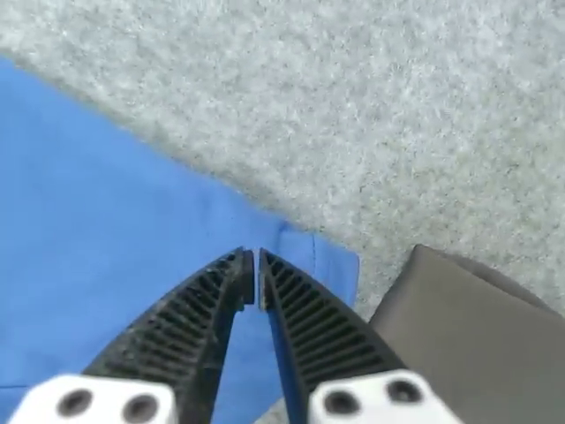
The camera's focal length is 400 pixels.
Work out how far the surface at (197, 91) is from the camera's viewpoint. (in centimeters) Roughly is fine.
Roughly 18 cm.
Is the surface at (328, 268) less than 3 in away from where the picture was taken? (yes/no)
No.
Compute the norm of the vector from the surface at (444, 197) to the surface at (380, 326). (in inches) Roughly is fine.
It comes to 3 in.
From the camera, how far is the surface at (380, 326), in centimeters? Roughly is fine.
Looks like 21 cm.
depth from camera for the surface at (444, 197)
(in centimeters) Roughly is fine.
Estimated at 20 cm.
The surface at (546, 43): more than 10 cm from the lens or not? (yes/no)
Yes.
